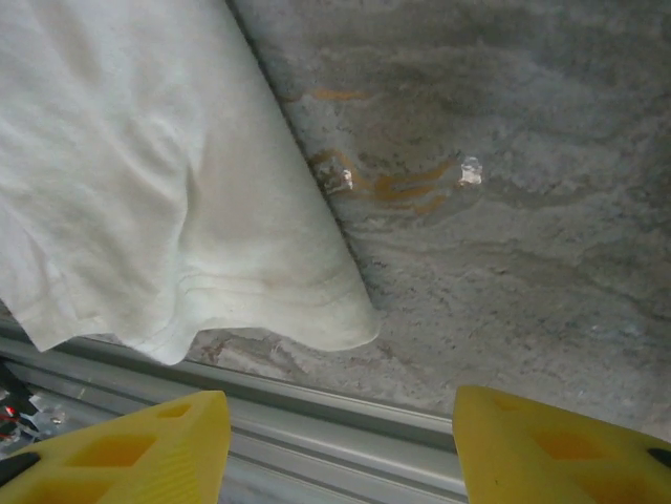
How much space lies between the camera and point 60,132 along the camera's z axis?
0.125 metres

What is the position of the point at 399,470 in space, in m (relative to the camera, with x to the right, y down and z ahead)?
(0.025, 0.086, 0.161)

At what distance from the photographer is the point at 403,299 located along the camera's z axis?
109mm

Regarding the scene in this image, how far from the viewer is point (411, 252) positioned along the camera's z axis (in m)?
0.099

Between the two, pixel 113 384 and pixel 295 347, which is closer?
pixel 295 347

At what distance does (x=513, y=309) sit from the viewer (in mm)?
97

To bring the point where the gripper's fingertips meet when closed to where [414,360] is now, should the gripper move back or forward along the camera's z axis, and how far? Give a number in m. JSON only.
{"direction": "forward", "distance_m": 0.029}

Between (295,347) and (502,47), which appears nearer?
(502,47)

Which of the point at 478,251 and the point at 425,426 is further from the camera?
the point at 425,426

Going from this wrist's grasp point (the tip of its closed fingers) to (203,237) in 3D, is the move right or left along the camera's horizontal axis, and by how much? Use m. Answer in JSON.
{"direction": "left", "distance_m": 0.042}

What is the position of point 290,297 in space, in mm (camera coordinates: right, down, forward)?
(-13, 13, 117)

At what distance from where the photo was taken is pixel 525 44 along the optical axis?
0.066 metres

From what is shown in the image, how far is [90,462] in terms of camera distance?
0.220ft

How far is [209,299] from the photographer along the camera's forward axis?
0.139 meters

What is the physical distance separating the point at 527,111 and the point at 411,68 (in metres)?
0.022

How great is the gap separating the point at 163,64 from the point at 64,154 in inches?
2.17

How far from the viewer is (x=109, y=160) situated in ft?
0.405

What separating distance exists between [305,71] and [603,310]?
81mm

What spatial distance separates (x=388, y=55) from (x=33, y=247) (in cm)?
18.4

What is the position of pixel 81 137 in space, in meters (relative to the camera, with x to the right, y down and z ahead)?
(-0.078, -0.035, 0.124)

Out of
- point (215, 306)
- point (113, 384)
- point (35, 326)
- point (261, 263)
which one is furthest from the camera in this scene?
point (113, 384)

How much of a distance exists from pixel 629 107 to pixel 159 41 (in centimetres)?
9.6

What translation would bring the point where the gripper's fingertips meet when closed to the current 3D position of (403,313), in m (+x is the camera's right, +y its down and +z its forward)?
(0.017, -0.019, 0.019)

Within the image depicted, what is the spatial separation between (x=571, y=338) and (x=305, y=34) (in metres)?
0.089

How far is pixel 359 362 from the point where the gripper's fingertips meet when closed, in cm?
4.1

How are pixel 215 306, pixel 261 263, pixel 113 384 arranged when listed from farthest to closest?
pixel 113 384, pixel 215 306, pixel 261 263

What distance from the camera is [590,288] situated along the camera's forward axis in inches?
3.37
